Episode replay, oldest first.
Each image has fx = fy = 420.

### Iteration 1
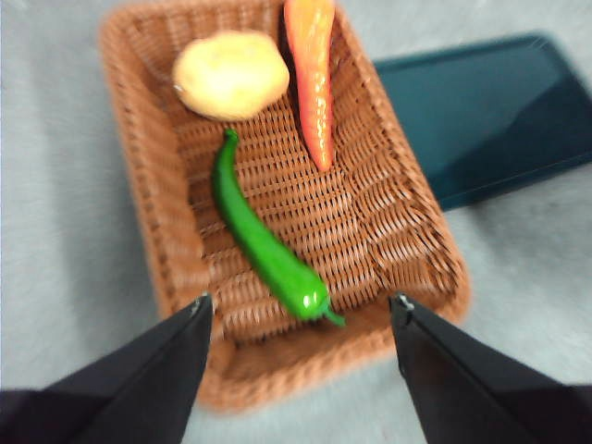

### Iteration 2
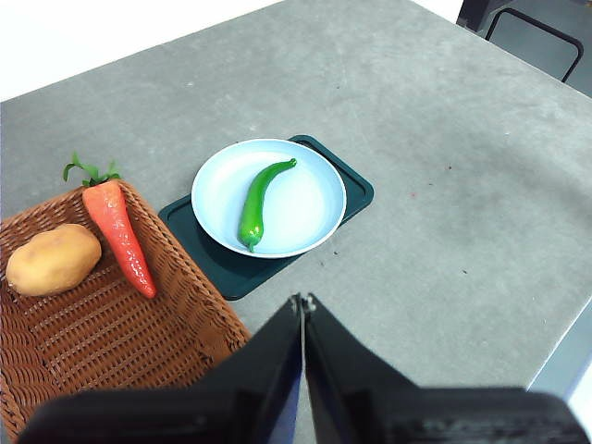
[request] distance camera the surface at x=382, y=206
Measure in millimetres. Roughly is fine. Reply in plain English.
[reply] Depth: 582 millimetres.
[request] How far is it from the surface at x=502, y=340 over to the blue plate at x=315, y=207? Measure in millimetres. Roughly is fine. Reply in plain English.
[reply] Looks like 275 millimetres.
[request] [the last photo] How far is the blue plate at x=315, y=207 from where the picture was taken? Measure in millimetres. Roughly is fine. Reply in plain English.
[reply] Close to 568 millimetres.
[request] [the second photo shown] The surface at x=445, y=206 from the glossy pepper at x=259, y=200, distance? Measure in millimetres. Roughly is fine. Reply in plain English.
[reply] Around 261 millimetres, point to point.
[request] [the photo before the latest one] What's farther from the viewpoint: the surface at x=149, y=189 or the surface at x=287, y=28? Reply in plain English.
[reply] The surface at x=287, y=28, it's more distant.
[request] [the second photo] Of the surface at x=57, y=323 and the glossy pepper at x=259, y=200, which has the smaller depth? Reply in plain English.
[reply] The surface at x=57, y=323 sits closer.
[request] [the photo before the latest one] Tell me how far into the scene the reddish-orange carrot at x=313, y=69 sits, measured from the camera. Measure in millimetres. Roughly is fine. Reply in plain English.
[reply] Estimated at 331 millimetres.
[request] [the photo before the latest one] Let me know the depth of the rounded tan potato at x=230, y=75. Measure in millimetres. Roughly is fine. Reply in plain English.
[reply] That's 302 millimetres.
